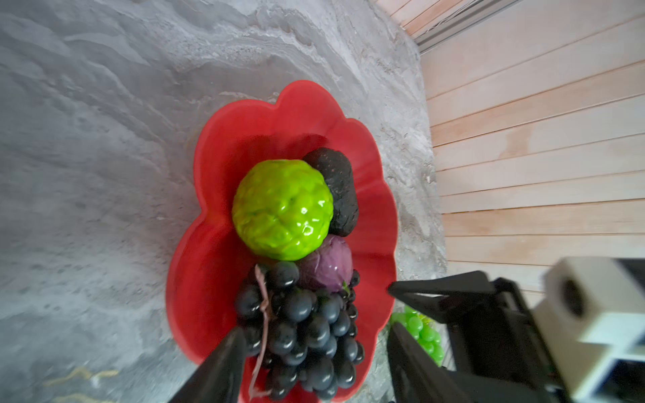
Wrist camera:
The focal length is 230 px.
**If I want the fingers aimed exactly at the red petalled fruit bowl @ (244, 121), how do I shift them without going forward?**
4.5 cm left and 6.8 cm up should do it.

**Aligning with the bumpy lime-green ball @ (283, 209). Lateral correction? Vertical correction?**
1.9 cm left and 2.3 cm up in the gripper frame.

**how far in front of the tool tip is the red petalled fruit bowl @ (244, 121), along the approach**
9.6 cm from the fingertips.

**How far must you still advance to be level with the bumpy lime-green ball @ (283, 209)?**
6.5 cm from the fingertips.

